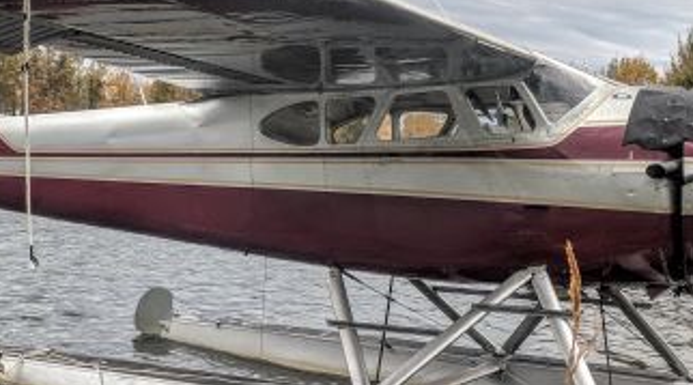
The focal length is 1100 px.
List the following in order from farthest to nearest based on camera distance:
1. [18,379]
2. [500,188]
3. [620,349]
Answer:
[620,349], [18,379], [500,188]

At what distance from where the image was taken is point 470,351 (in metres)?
10.2

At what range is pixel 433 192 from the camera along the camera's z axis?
7892 millimetres

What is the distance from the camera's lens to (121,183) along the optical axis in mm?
9358

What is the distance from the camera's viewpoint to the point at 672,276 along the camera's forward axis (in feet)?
24.2

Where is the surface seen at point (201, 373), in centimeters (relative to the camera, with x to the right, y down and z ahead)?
(-114, 142, 858)

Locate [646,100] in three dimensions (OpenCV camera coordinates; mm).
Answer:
(1951, -602, 7251)

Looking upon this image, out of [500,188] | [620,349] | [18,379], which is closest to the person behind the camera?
[500,188]

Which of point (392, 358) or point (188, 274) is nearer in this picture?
point (392, 358)

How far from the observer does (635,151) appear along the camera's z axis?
7.19 meters

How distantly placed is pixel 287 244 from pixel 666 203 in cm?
299

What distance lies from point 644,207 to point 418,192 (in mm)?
1611

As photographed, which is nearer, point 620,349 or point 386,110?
point 386,110

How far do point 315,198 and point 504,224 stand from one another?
5.01 ft

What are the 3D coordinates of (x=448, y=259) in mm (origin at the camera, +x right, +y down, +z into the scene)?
(740, 485, 8026)

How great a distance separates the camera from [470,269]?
8.03 metres

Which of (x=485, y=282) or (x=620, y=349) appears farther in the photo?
(x=620, y=349)

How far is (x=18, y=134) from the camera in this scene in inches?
386

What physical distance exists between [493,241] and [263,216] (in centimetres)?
193

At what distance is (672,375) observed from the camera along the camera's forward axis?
888cm

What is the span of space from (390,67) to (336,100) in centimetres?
52

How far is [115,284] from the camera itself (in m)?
18.4

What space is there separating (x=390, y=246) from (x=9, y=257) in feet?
48.8
